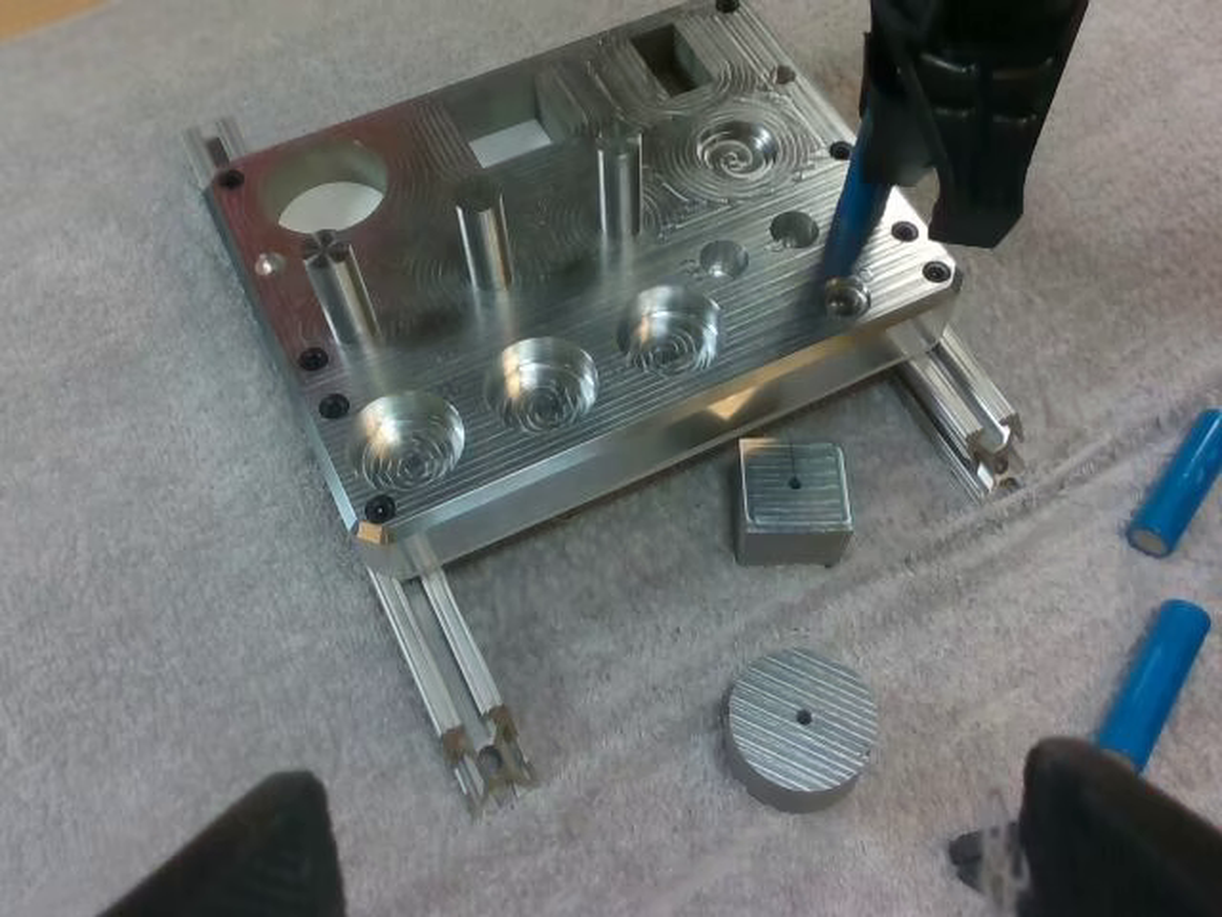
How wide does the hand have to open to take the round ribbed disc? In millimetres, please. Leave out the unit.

48

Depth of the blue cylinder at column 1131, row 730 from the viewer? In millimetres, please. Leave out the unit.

396

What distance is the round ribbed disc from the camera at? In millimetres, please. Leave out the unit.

386

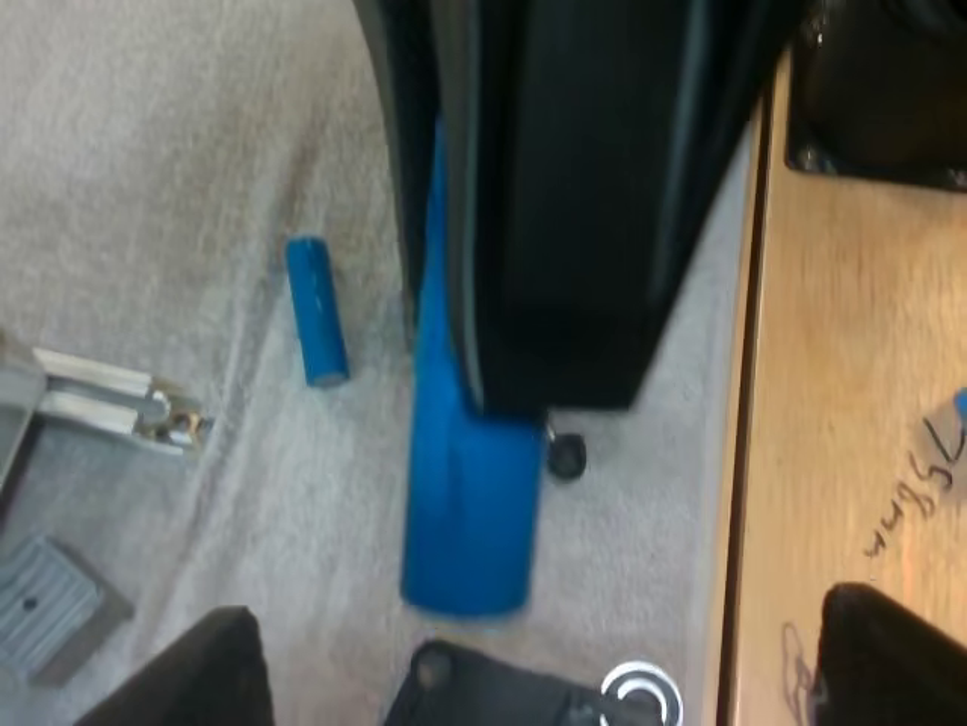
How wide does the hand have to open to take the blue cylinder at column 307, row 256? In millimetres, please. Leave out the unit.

17

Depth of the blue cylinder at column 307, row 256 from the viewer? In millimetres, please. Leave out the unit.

391

